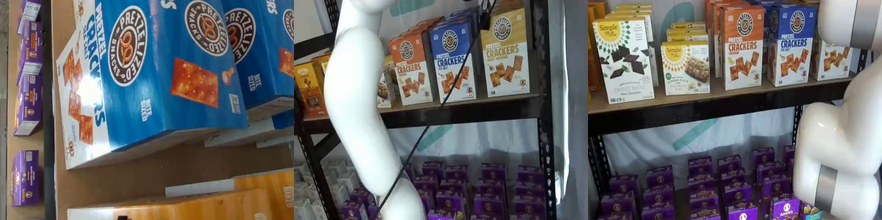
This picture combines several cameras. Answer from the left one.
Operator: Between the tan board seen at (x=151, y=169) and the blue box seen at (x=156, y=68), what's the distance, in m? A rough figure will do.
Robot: roughly 0.24 m
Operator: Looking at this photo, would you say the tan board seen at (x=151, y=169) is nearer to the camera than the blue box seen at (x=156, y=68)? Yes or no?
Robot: no
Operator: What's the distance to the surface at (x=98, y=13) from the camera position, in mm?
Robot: roughly 244 mm
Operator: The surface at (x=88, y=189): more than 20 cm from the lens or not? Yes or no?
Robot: yes
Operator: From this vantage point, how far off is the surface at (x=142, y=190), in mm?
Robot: roughly 370 mm
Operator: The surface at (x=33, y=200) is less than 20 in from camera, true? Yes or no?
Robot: no
